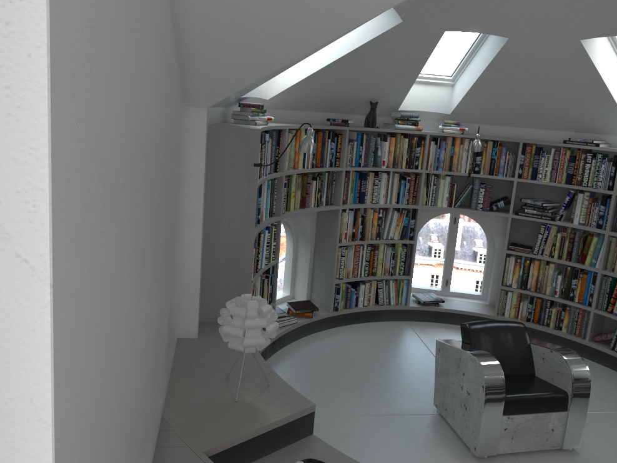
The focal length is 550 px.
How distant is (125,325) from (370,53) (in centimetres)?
365

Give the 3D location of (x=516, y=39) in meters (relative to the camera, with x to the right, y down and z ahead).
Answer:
(1.76, -1.63, 4.63)

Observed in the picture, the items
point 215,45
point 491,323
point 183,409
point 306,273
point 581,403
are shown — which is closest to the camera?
point 215,45

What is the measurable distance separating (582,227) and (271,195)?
3066 mm

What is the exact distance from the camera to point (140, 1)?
145cm

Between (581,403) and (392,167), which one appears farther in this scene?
(392,167)

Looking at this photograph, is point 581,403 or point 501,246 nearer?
point 581,403

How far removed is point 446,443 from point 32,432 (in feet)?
11.6

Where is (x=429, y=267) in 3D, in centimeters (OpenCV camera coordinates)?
(702, 209, 3205)

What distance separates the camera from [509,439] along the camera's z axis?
3.77 meters

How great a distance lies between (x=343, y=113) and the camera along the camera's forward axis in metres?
5.60

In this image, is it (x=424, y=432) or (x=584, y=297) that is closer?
(x=424, y=432)

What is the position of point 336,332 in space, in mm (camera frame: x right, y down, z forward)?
(287, 1021, 5635)

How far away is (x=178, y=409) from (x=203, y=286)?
3.78 feet

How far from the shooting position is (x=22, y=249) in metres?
0.80

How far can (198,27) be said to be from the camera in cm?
240

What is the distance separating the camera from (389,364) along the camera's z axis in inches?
198

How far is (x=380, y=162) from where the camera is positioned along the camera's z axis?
18.3 feet

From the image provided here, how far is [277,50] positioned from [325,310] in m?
3.56

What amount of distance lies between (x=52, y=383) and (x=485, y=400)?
3307 millimetres

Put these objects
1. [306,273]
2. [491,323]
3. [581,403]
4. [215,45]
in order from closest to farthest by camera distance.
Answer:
[215,45] < [581,403] < [491,323] < [306,273]

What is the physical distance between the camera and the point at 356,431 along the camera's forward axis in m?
3.97

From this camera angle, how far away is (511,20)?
4.44 m
